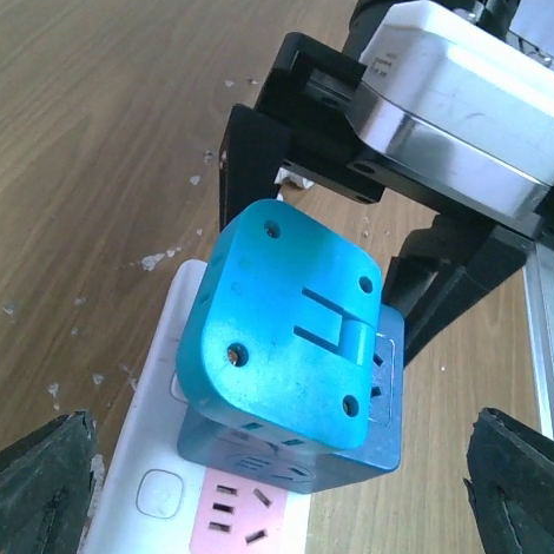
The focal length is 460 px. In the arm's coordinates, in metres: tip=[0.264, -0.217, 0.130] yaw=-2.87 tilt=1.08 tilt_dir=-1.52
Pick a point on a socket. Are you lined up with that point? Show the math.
Socket: pixel (149, 506)
Going straight down, the gripper lands at: (185, 501)
Error right in the image: about -0.013 m
Error up in the image: about -0.003 m
Image right, in the arm's axes = (cos(yaw), sin(yaw)) = (cos(-2.87), sin(-2.87)) = (-0.963, -0.268)
Image up, in the arm's axes = (-sin(yaw), cos(yaw)) = (0.268, -0.963)
Move = error right * image right + error up * image up = -0.013 * (-0.963, -0.268) + (-0.003) * (0.268, -0.963) = (0.012, 0.006) m
Target = tip + move = (0.264, -0.217) + (0.012, 0.006) = (0.276, -0.211) m
Length of the move = sqrt(0.012^2 + 0.006^2) = 0.013 m
Lined up (within 0.02 m)? 0.013 < 0.02, so yes
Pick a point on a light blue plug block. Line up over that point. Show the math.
Light blue plug block: pixel (274, 360)
Going straight down, the gripper lands at: (185, 501)
Error right in the image: about 0.002 m
Error up in the image: about 0.022 m
Image right, in the arm's axes = (cos(yaw), sin(yaw)) = (cos(-2.87), sin(-2.87)) = (-0.963, -0.268)
Image up, in the arm's axes = (-sin(yaw), cos(yaw)) = (0.268, -0.963)
Move = error right * image right + error up * image up = 0.002 * (-0.963, -0.268) + 0.022 * (0.268, -0.963) = (0.004, -0.022) m
Target = tip + move = (0.264, -0.217) + (0.004, -0.022) = (0.268, -0.239) m
Length of the move = sqrt(0.004^2 + (-0.022)^2) = 0.022 m
Lined up before the move (within 0.02 m)? 0.022 >= 0.02, so no
